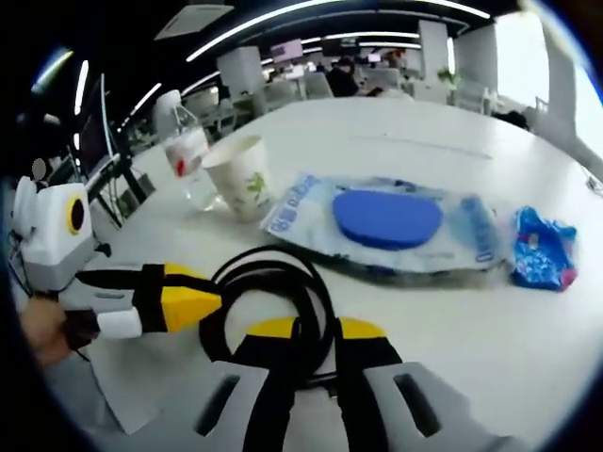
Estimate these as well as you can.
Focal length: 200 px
| sensor-to-point (267, 253) distance | 179 mm |
| point (229, 178) distance from lens | 171 mm |
| point (322, 334) distance to camera | 116 mm |
| camera range to point (285, 263) | 159 mm |
| point (460, 261) depth estimate | 118 mm |
| point (243, 390) vs point (184, 299) nearer | point (243, 390) |
